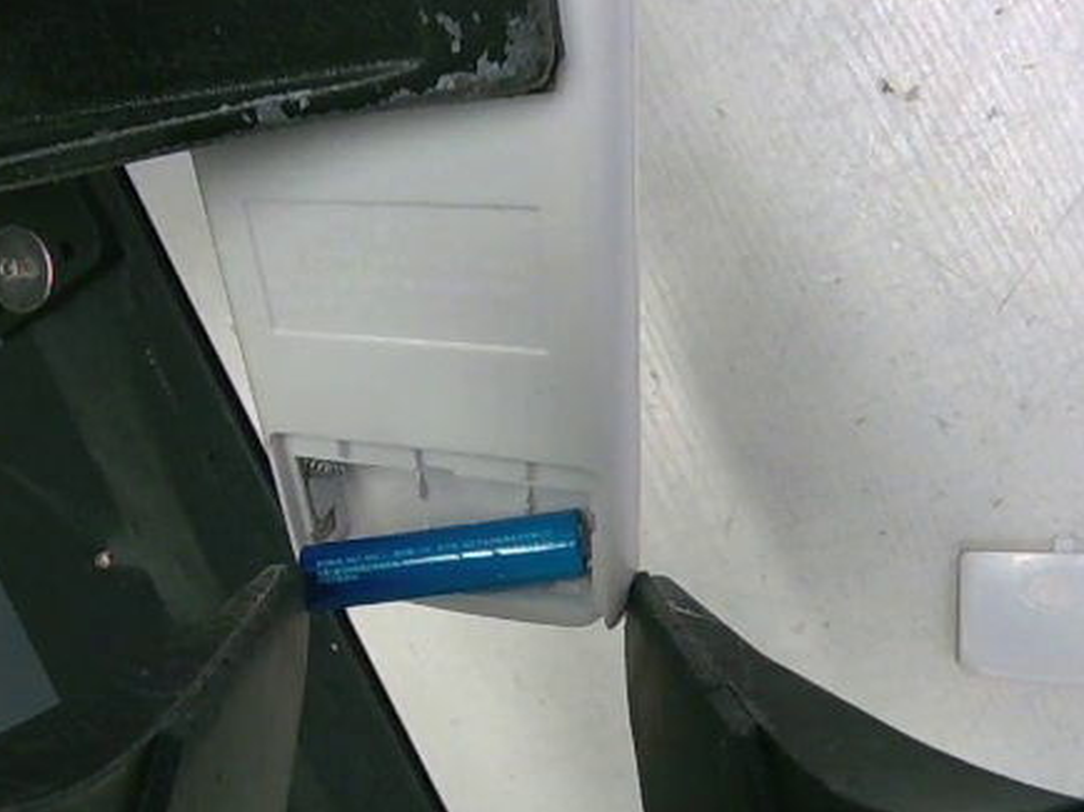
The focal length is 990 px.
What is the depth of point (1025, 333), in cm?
24.2
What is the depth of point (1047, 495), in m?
0.247
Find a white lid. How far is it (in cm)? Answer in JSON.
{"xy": [1047, 618], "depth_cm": 25.2}
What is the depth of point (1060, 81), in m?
0.229
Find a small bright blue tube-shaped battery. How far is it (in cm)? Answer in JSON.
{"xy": [520, 550], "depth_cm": 14.0}
